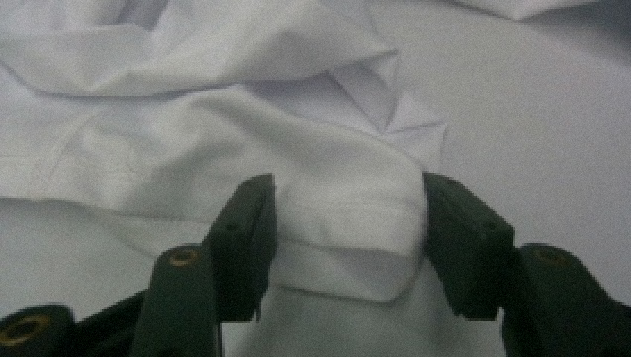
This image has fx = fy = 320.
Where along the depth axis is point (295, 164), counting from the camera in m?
0.11m
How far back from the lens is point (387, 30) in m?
0.17m
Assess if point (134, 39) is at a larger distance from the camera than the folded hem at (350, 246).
yes
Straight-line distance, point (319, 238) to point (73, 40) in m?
0.13m
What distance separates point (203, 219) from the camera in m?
0.10m
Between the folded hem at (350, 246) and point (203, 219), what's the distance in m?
0.05m
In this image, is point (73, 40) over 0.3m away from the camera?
no
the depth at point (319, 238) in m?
0.10m
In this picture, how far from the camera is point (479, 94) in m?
0.15m
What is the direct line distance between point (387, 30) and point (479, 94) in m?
0.06m
